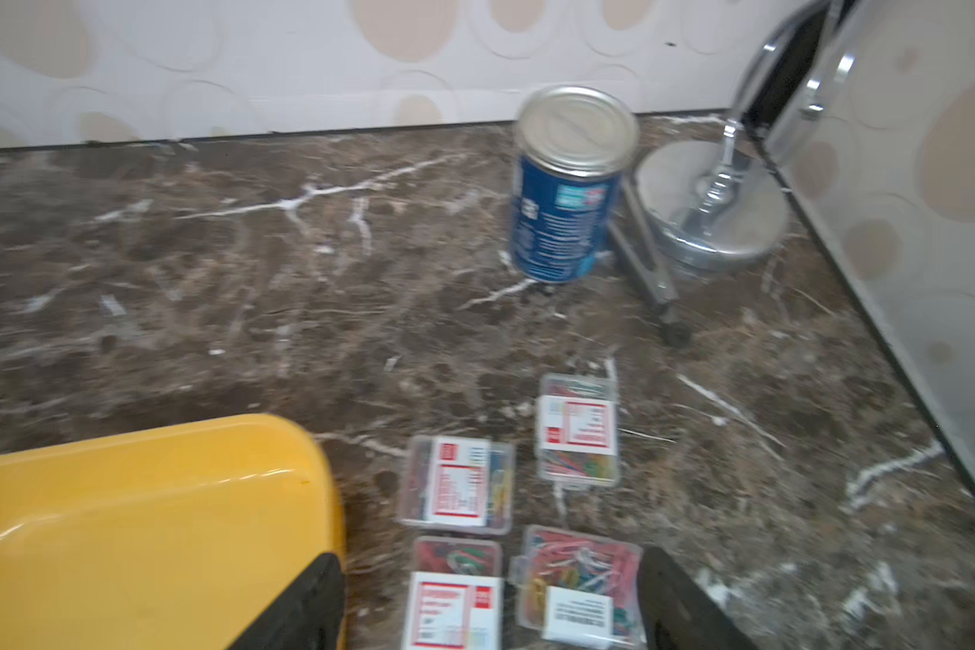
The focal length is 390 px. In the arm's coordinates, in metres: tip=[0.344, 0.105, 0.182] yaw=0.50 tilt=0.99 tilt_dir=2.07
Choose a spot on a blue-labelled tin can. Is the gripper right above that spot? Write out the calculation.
Blue-labelled tin can: at (576, 127)
Going straight down, the gripper lands at: (491, 586)
Error right in the picture ~ 0.056 m
Error up in the picture ~ 0.255 m
Picture right, in the arm's axes = (cos(yaw), sin(yaw)) = (cos(0.50), sin(0.50)) = (0.878, 0.479)
Picture up, in the arm's axes = (-sin(yaw), cos(yaw)) = (-0.479, 0.878)
Move = error right * picture right + error up * picture up = 0.056 * (0.878, 0.479) + 0.255 * (-0.479, 0.878) = (-0.073, 0.251) m
Target = tip + move = (0.344, 0.105) + (-0.073, 0.251) = (0.271, 0.356) m
Length of the move = sqrt((-0.073)**2 + 0.251**2) = 0.261 m
Lined up (within 0.02 m)? 0.261 >= 0.02, so no
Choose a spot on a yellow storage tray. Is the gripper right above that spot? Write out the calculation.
Yellow storage tray: at (115, 550)
Going straight down, the gripper lands at: (491, 586)
Error right in the picture ~ -0.229 m
Error up in the picture ~ 0.016 m
Picture right, in the arm's axes = (cos(yaw), sin(yaw)) = (cos(0.50), sin(0.50)) = (0.878, 0.479)
Picture up, in the arm's axes = (-sin(yaw), cos(yaw)) = (-0.479, 0.878)
Move = error right * picture right + error up * picture up = -0.229 * (0.878, 0.479) + 0.016 * (-0.479, 0.878) = (-0.209, -0.096) m
Target = tip + move = (0.344, 0.105) + (-0.209, -0.096) = (0.135, 0.009) m
Length of the move = sqrt((-0.209)**2 + (-0.096)**2) = 0.230 m
Lined up (within 0.02 m)? 0.230 >= 0.02, so no
